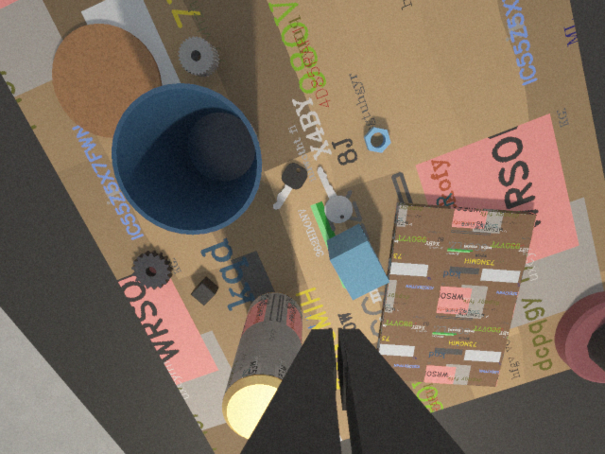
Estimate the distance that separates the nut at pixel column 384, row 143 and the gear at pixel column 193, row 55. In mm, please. 170 mm
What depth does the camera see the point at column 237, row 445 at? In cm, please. 44.1 cm
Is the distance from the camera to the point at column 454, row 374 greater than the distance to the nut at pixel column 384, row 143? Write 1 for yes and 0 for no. 1
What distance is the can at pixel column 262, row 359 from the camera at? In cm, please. 28.1 cm
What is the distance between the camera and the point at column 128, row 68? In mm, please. 332 mm
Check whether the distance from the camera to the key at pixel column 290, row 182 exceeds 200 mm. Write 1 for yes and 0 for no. 1
